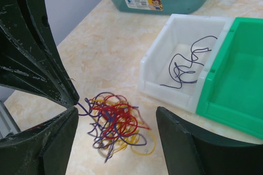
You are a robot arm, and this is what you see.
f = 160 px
left or right for the white bin near column 155, row 42 Answer: right
Is the green bin near column 246, row 91 beyond where the jaws end up after a 70 mm advance along their pointing direction? Answer: yes
What advance is still needed to bring the fingertips level with the white bin near column 155, row 42? (in millimetres) Answer: 198
Figure out whether the green bin near column 246, row 91 lies left or right of the hand. Answer: right
